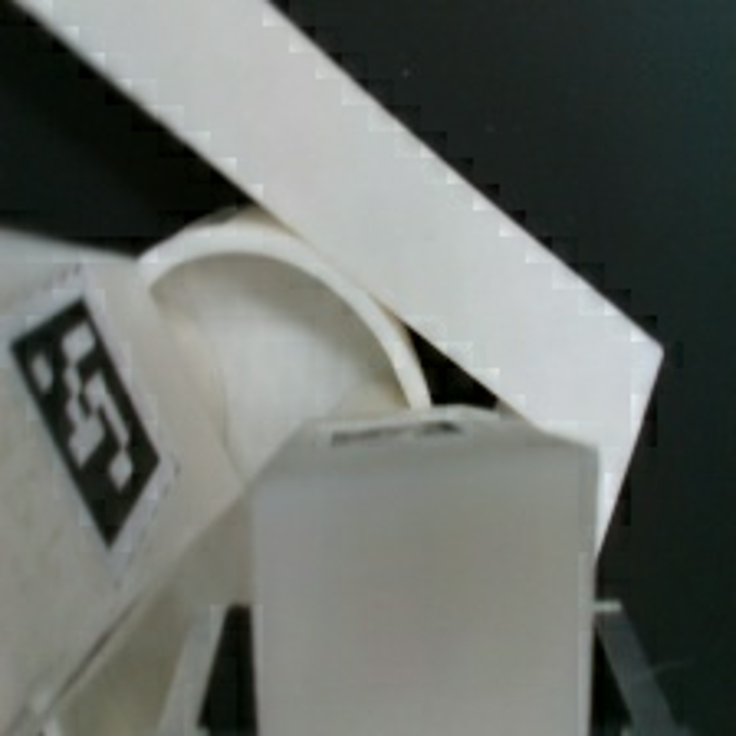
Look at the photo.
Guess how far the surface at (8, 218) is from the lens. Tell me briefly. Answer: It's roughly 5.3in from the lens.
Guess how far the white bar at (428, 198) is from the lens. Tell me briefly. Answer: It's roughly 4.2in from the lens.
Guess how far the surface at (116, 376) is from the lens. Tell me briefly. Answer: It's roughly 3.4in from the lens.
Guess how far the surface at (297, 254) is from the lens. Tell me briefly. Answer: It's roughly 4.2in from the lens.
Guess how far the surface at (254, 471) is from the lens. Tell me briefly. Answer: It's roughly 5.4in from the lens.
